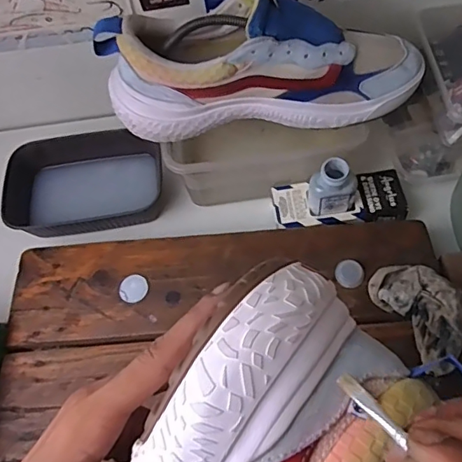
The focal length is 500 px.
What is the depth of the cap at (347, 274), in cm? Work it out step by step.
Edge pixels: (334, 274), (364, 274)
Real span: about 3.0 cm
Span in pixels = 364 - 334 = 30 px
Depth = focal length * real span / span in pixels = 500 * 3.0 / 30 = 50.0 cm
